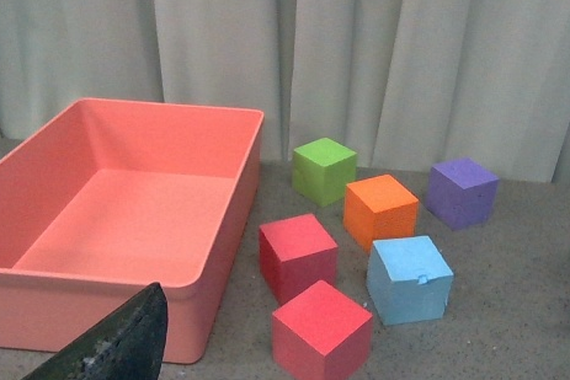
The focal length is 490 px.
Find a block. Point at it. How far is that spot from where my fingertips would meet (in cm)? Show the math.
Where the fingertips would meet: pixel (366, 315), depth ≈ 10.2 cm
Block: pixel (321, 331), depth ≈ 37.9 cm
Ahead = object depth - fingertip depth = 37.9 - 10.2 = 27.7 cm
Right of the fingertips ≈ -1.0 cm
Down from the fingertips ≈ 7.0 cm
Distance = sqrt(ahead^2 + right^2 + down^2) = sqrt(27.7^2 + (-1.0)^2 + 7.0^2) = 28.6 cm
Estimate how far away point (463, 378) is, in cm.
42.0
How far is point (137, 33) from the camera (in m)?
0.661
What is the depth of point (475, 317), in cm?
48.2
